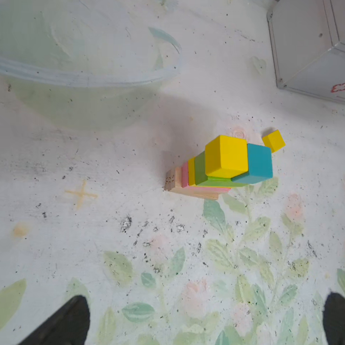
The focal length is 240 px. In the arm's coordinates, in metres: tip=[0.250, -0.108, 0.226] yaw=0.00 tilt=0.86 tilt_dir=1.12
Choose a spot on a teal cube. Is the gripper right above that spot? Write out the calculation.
Teal cube: pixel (258, 162)
Where the gripper would land: (119, 270)
Gap right in the picture: about 0.098 m
Gap up in the picture: about 0.096 m
Picture right, in the arm's axes = (cos(yaw), sin(yaw)) = (cos(0.00), sin(0.00)) = (1.000, 0.000)
Picture up, in the arm's axes = (-sin(yaw), cos(yaw)) = (0.000, 1.000)
Move = gap right * picture right + gap up * picture up = 0.098 * (1.000, 0.000) + 0.096 * (0.000, 1.000) = (0.098, 0.096) m
New position = tip + move = (0.250, -0.108) + (0.098, 0.096) = (0.348, -0.012) m
Distance to move = sqrt(0.098^2 + 0.096^2) = 0.137 m
Lined up (within 0.02 m)? 0.137 >= 0.02, so no
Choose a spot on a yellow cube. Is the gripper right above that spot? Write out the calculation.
Yellow cube: pixel (224, 155)
Where the gripper would land: (119, 270)
Gap right in the picture: about 0.060 m
Gap up in the picture: about 0.097 m
Picture right, in the arm's axes = (cos(yaw), sin(yaw)) = (cos(0.00), sin(0.00)) = (1.000, 0.000)
Picture up, in the arm's axes = (-sin(yaw), cos(yaw)) = (0.000, 1.000)
Move = gap right * picture right + gap up * picture up = 0.060 * (1.000, 0.000) + 0.097 * (0.000, 1.000) = (0.060, 0.097) m
New position = tip + move = (0.250, -0.108) + (0.060, 0.097) = (0.310, -0.011) m
Distance to move = sqrt(0.060^2 + 0.097^2) = 0.114 m
Lined up (within 0.02 m)? 0.114 >= 0.02, so no
